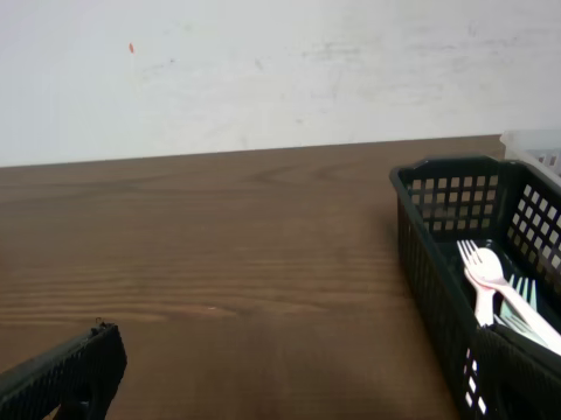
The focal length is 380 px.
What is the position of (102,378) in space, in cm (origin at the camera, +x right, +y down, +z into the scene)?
(-4.2, 4.0, 9.0)

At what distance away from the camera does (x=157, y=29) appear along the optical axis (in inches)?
20.85

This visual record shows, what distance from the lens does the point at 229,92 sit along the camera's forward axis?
0.573 m

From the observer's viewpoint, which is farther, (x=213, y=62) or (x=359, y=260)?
(x=213, y=62)

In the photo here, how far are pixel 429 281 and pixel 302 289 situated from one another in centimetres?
11.6

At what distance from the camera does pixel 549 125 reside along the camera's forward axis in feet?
1.981

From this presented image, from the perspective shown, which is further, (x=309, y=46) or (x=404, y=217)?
(x=309, y=46)

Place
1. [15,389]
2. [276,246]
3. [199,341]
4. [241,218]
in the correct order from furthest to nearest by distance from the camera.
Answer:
[241,218] → [276,246] → [199,341] → [15,389]

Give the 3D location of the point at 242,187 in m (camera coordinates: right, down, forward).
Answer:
(-0.050, -0.030, 0.512)

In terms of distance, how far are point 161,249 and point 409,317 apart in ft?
0.843

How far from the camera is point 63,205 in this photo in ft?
1.654

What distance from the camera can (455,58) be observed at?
1.799ft

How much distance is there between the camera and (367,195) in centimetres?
47.0

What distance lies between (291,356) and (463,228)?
21.1cm

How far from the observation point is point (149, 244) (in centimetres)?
41.6

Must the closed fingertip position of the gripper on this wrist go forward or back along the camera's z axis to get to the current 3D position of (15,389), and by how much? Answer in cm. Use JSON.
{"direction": "back", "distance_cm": 3.1}

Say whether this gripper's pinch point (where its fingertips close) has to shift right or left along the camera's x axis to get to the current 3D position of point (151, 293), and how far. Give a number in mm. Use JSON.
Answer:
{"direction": "left", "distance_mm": 120}

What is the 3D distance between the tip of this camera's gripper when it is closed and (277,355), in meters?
0.203

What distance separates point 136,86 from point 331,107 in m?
0.294

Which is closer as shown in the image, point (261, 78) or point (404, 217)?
point (404, 217)

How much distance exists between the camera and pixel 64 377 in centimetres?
7.6

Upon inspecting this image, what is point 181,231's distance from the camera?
0.433 metres

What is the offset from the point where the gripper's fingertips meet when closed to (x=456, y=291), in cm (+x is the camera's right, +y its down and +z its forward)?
(9.8, 1.3, 11.8)

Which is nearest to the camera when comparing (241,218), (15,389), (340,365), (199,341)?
(15,389)

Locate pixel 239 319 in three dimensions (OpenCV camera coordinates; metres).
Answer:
(-0.034, 0.091, 0.317)

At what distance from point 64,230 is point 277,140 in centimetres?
32.5

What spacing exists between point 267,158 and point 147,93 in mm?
202
